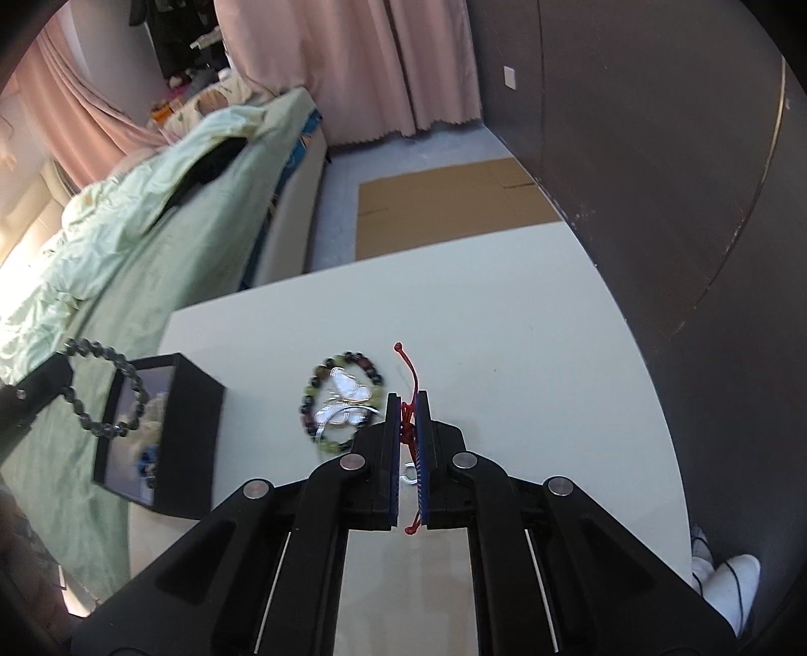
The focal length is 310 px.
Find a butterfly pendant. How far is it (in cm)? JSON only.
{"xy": [340, 411], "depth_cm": 19.8}
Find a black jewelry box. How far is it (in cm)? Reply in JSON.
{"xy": [183, 411], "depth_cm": 17.3}
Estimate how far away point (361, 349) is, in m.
0.224
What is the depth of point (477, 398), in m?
0.186
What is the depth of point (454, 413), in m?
0.184
